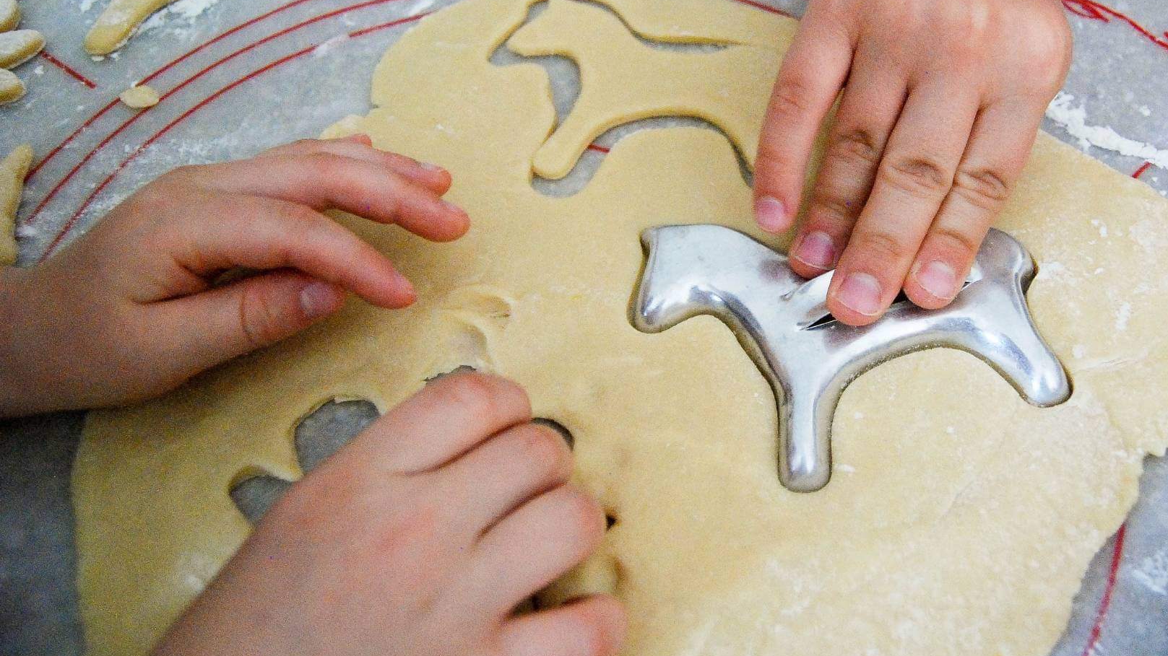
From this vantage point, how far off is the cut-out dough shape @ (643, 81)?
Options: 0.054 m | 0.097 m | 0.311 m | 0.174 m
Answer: 0.311 m
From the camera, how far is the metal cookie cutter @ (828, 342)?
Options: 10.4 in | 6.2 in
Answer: 10.4 in
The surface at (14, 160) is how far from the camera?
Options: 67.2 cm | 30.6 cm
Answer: 30.6 cm
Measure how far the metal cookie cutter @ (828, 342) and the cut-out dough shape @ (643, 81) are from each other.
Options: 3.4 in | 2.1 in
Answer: 3.4 in
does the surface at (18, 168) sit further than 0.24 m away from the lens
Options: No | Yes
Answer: Yes
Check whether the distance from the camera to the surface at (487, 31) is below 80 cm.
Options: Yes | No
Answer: Yes
